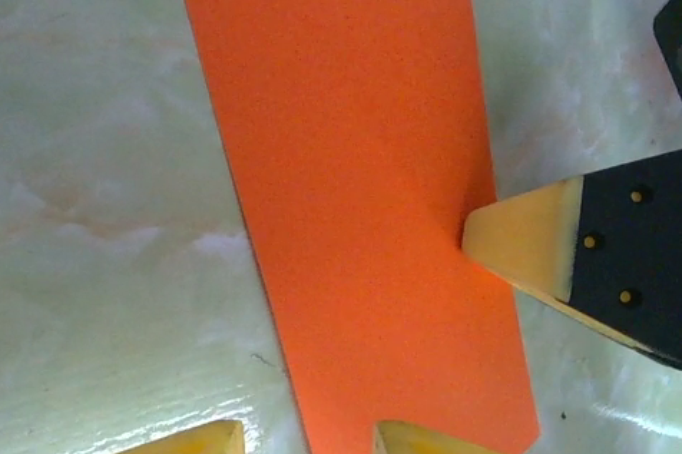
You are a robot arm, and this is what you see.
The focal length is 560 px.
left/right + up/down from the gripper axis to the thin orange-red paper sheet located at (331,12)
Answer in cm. 0.5 centimeters right and 5.2 centimeters up.
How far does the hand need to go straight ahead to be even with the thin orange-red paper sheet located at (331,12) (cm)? Around 9.1 centimeters.
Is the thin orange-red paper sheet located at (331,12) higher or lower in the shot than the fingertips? Higher.
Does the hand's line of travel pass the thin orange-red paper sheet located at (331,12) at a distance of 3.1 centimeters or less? Nope.
